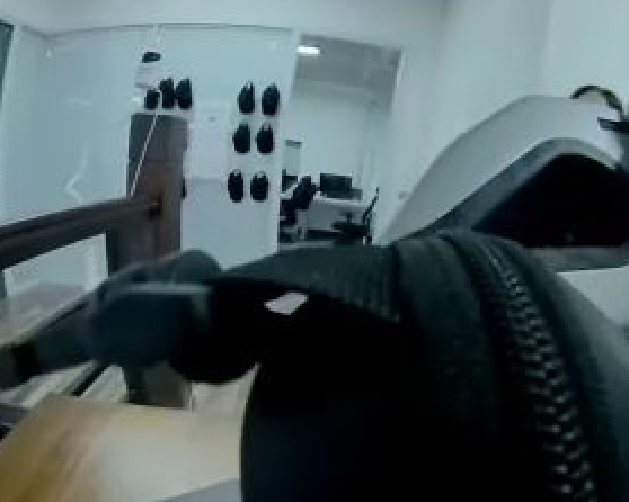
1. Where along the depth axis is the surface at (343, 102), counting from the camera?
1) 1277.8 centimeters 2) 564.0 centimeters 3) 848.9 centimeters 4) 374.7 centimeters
2) 564.0 centimeters
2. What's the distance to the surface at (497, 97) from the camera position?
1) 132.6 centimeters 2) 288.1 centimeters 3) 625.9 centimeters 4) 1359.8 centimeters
1) 132.6 centimeters
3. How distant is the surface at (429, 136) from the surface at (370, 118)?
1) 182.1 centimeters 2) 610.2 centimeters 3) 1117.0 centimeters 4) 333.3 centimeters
4) 333.3 centimeters
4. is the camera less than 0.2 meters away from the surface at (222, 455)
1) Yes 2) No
2) No
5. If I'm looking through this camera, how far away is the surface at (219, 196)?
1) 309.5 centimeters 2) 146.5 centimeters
1) 309.5 centimeters
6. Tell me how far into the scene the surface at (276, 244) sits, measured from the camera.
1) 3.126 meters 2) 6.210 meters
1) 3.126 meters
